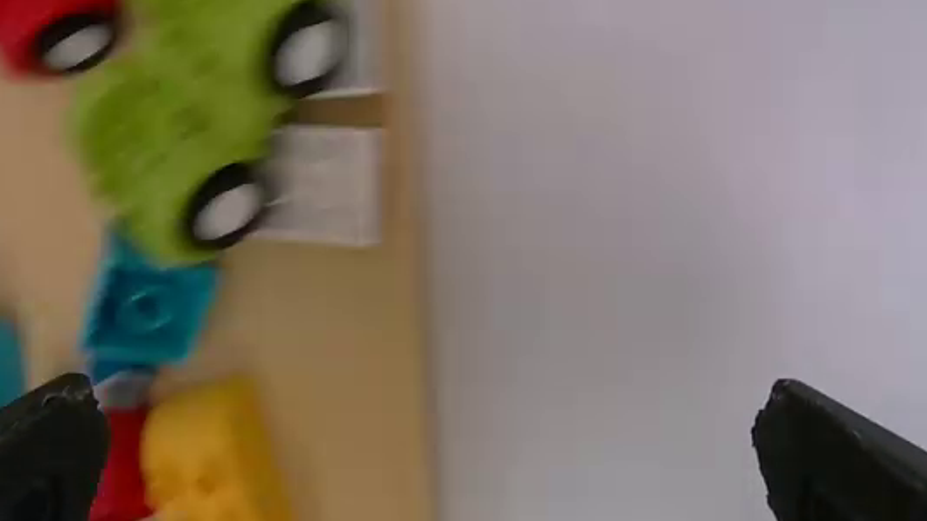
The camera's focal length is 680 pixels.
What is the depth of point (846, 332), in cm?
16.5
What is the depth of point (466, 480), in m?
0.197
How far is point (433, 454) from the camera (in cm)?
20.0
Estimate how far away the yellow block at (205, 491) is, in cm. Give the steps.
Actual size ≈ 3.9 cm
Opposite edges: (152, 508), (280, 468)
Size in pixels = √((280 − 152)² + (508 − 468)²) = 134 px
Distance from the camera = focal length × actual size ÷ size in pixels = 680 × 3.9 ÷ 134 = 19.8 cm
